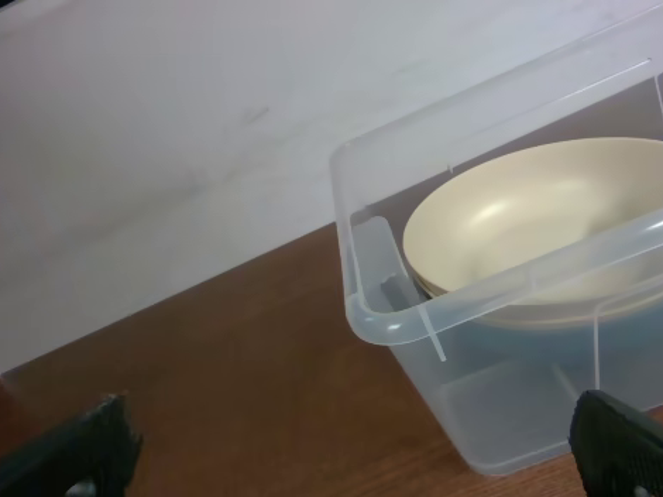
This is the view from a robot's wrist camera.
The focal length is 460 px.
Q: Please say distance from gripper finger tip until the beige bowl located at (564, 189). (in inches) Digits only.
A: 13.4
